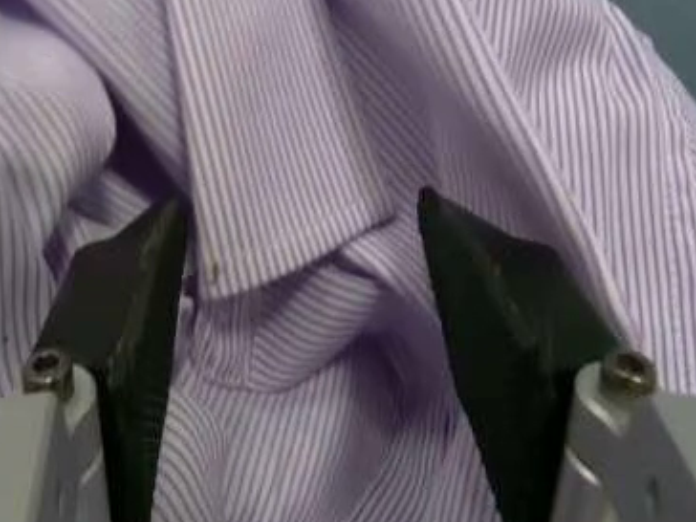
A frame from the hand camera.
Depth reading at pixel (679, 20)? Tell me briefly.
=> About 372 mm from the camera.
Depth reading at pixel (253, 272)? Tell me briefly.
=> About 139 mm from the camera.
Depth reading at pixel (257, 245)? Tell me briefly.
=> About 141 mm from the camera.
Depth reading at pixel (331, 62)? Tell me briefly.
=> About 152 mm from the camera.
Depth reading at pixel (282, 310)? Tell me briefly.
=> About 147 mm from the camera.
